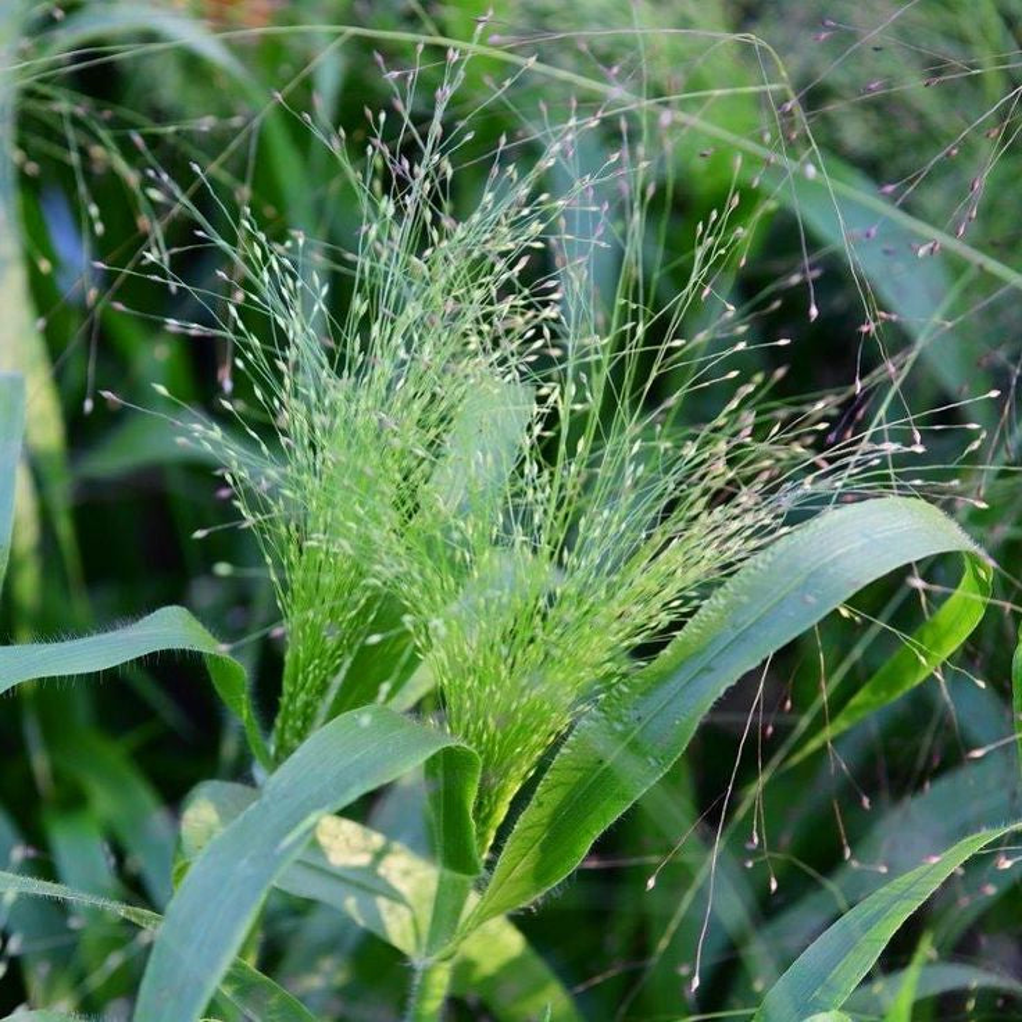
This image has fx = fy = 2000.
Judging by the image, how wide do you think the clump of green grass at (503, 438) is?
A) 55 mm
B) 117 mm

B)

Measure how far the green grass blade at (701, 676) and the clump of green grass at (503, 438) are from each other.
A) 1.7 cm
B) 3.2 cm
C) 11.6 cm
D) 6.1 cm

D)

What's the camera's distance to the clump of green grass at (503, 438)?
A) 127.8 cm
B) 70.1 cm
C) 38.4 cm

C)

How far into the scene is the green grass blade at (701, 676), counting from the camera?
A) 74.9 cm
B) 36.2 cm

B)

